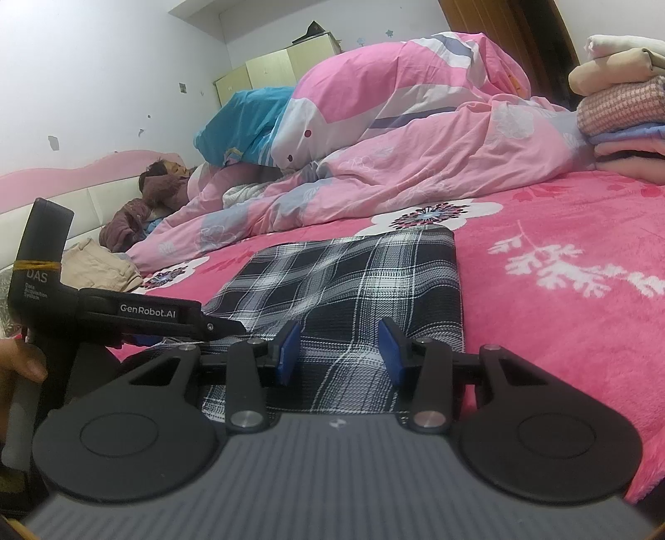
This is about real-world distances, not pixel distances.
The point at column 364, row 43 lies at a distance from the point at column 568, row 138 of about 281.0 centimetres.
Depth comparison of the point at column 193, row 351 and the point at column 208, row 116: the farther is the point at column 208, row 116.
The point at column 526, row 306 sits 16.8 centimetres from the camera.
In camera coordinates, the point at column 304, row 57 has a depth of 232.5 centimetres.
